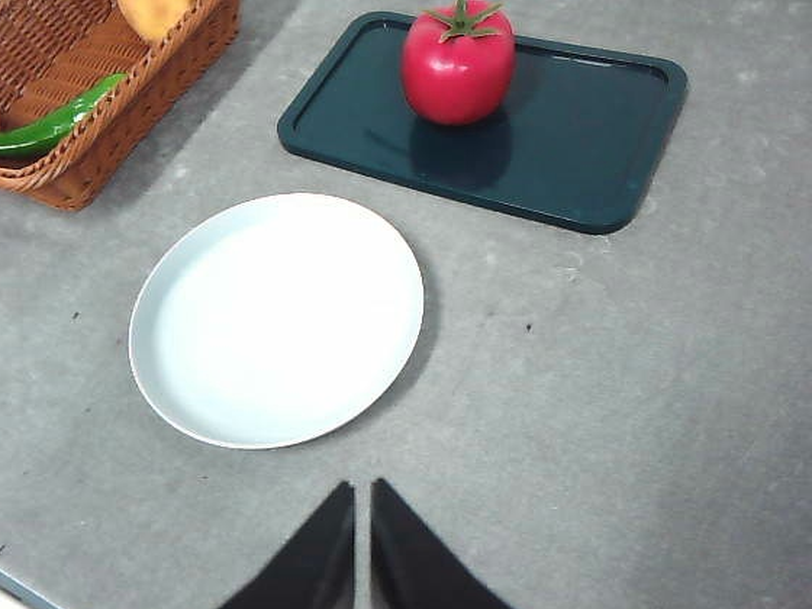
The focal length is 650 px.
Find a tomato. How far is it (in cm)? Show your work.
Pixel: (458, 48)
Edges: (402, 61), (514, 61)
Size in the image = 514 - 402 = 112 px
Actual size ~ 7.4 cm
Depth = focal length * actual size / size in the image = 650 * 7.4 / 112 = 42.9 cm
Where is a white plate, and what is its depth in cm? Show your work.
Pixel: (279, 316)
Edges: (131, 321), (421, 321)
Size in the image = 421 - 131 = 290 px
Actual size ~ 18.4 cm
Depth = focal length * actual size / size in the image = 650 * 18.4 / 290 = 41.2 cm
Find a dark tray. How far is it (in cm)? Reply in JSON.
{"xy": [566, 157], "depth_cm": 44.4}
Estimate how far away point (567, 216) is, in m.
0.416
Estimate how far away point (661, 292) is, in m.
0.385
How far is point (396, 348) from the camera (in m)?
0.383
